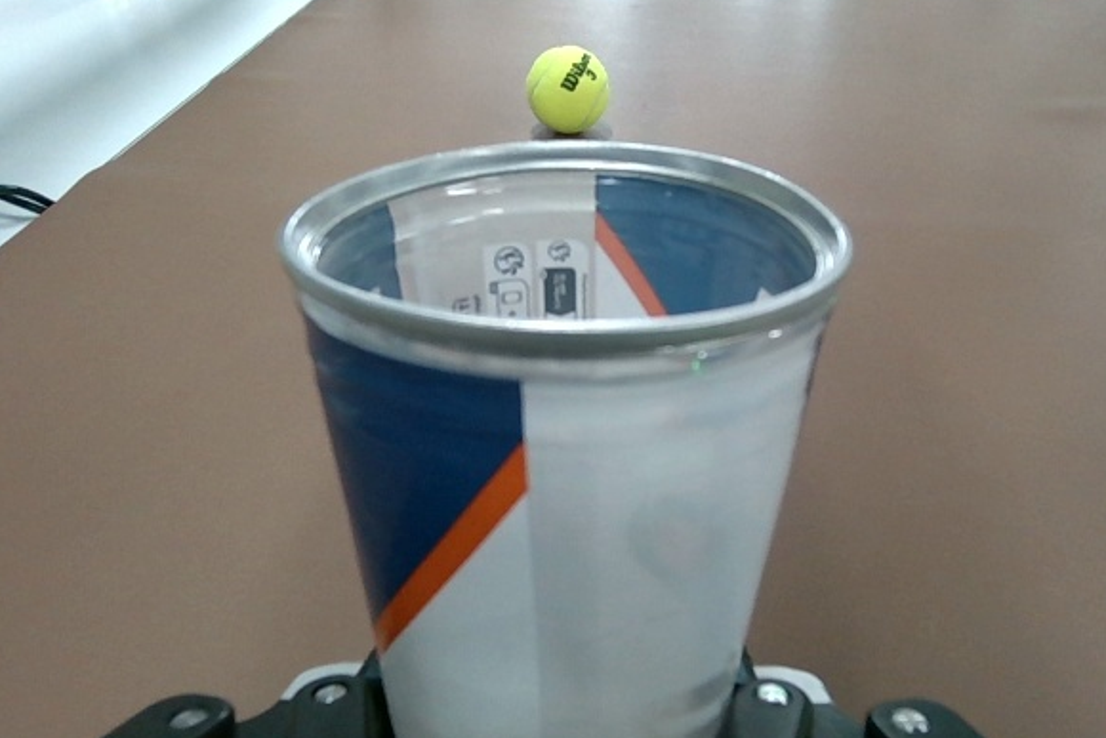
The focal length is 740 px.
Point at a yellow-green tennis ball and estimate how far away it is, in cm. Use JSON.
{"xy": [567, 77], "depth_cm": 57.6}
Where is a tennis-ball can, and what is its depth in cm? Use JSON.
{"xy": [563, 334], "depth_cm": 7.4}
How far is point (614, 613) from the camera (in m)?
0.09
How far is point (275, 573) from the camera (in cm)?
29.9
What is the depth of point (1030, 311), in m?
0.44
